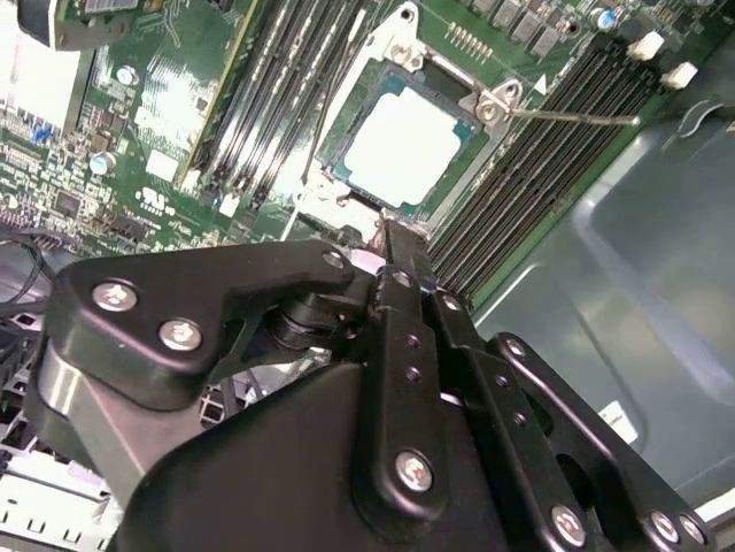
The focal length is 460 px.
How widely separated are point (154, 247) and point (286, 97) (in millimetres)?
112

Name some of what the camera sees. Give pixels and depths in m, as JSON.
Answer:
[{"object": "cpu", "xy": [402, 143], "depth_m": 0.208}]

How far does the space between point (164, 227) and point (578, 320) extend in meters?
0.208

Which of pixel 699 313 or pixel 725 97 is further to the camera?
pixel 725 97

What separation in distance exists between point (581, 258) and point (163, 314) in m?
0.195

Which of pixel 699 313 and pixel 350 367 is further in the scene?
pixel 699 313

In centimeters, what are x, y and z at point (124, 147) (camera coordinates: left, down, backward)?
(11.6, -6.1, -21.7)

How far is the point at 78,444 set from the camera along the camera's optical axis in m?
0.072

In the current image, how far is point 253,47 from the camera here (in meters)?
0.187

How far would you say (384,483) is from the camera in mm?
58

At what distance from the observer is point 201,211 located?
0.772 feet

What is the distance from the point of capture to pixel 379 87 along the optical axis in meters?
0.199

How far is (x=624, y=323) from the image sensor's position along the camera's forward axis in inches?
6.85

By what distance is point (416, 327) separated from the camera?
0.097 metres

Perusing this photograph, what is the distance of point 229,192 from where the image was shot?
0.215m

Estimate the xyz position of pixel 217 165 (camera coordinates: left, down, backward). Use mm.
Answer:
(70, -52, -216)

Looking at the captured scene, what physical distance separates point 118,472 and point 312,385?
0.031 meters

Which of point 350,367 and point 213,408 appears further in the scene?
point 213,408
